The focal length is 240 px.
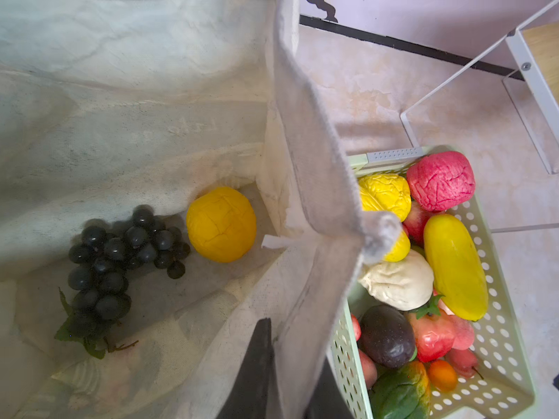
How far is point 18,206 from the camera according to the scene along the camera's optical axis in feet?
0.601

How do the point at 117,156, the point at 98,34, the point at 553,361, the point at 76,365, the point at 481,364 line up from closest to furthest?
1. the point at 98,34
2. the point at 117,156
3. the point at 76,365
4. the point at 481,364
5. the point at 553,361

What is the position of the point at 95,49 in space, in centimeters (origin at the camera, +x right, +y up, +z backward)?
(-8.6, 7.0, -10.7)

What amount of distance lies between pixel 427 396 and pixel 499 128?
45.9 centimetres

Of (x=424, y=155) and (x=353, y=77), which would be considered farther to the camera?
(x=353, y=77)

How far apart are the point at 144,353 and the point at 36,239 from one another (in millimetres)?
137

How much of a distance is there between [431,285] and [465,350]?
120mm

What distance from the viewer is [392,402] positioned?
23.5cm

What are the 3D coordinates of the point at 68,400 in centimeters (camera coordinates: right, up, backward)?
(-18.3, -15.4, -21.2)

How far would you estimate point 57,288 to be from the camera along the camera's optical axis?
234 mm

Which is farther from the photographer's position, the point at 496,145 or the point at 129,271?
the point at 496,145

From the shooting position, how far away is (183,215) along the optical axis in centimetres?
25.7

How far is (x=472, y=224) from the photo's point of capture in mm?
297

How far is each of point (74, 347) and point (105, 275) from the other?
0.079 meters

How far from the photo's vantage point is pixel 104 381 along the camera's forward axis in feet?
0.743

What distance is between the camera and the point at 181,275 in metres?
0.252

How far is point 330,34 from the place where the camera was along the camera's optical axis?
37.5 centimetres

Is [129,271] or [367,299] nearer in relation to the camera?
[129,271]

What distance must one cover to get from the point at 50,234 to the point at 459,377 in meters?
0.479

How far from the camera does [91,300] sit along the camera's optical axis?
0.680 ft

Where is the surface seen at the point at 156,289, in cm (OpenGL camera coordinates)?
(-13.0, -7.9, -25.5)

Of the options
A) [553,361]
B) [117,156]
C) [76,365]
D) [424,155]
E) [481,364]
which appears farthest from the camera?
[553,361]

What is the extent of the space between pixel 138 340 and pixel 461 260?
0.351 meters
